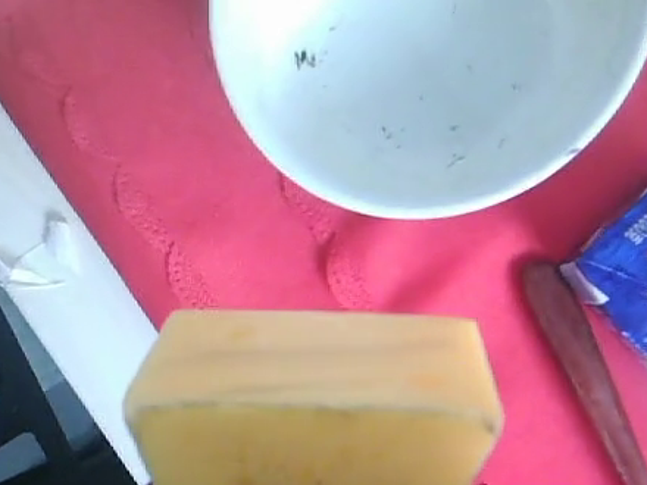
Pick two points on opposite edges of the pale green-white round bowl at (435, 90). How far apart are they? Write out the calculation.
True span ≈ 11.0 cm
Opposite edges: (233, 110), (616, 110)
Span in the image = 616 − 233 = 383 px
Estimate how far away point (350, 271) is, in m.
0.269
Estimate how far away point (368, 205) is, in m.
0.212
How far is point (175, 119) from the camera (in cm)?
28.0
